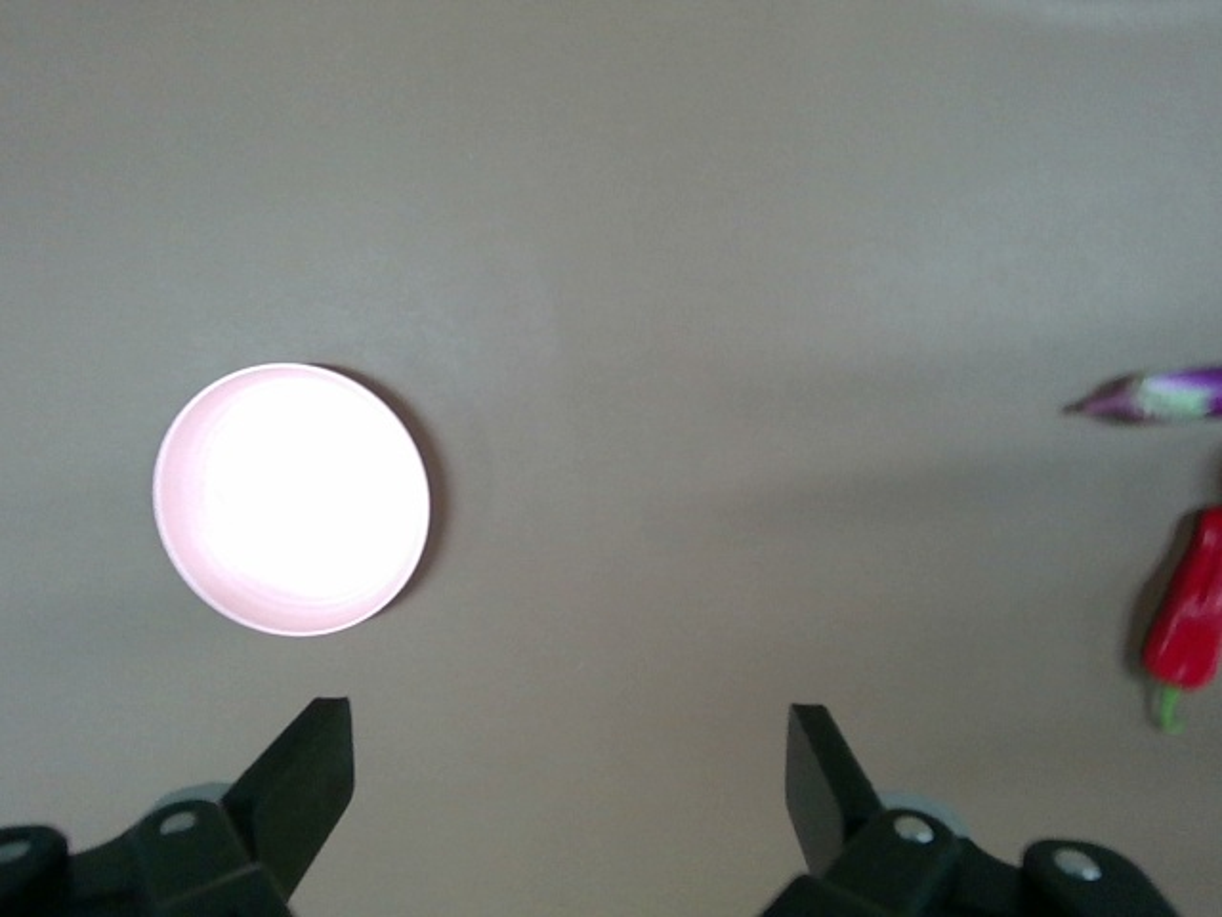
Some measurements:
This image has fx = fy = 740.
Work out how far the pink plate is from the camera's viewpoint. I need it in cm.
roughly 54.2 cm
Measured side to side, is the pink plate larger than 10 cm?
yes
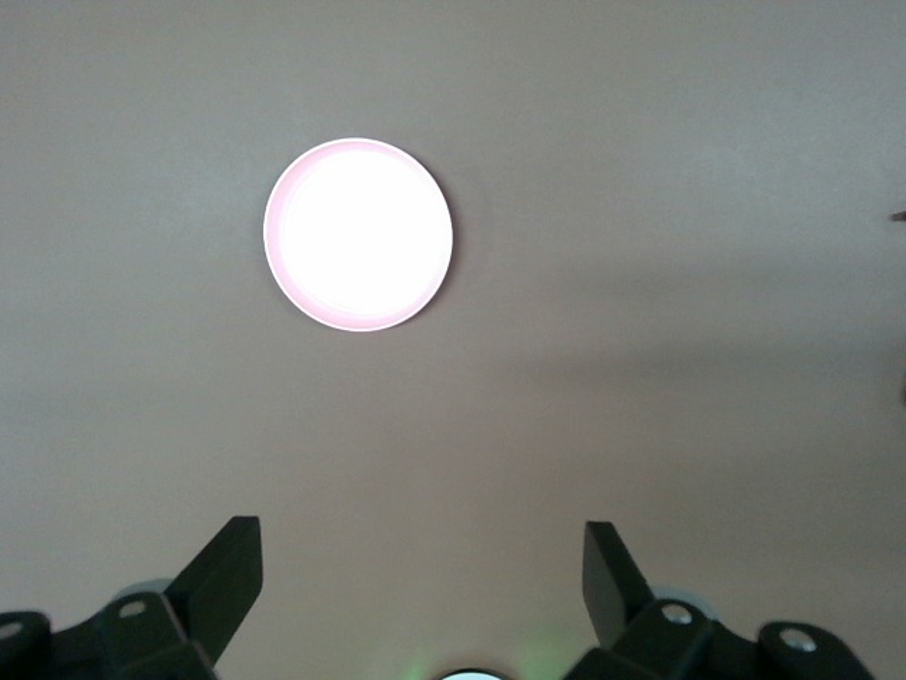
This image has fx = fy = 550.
Work out how far the round pale pink plate is from the camera's viewpoint. I need it in cm.
roughly 58.7 cm
Measured side to side, is the round pale pink plate larger than 9 cm?
yes
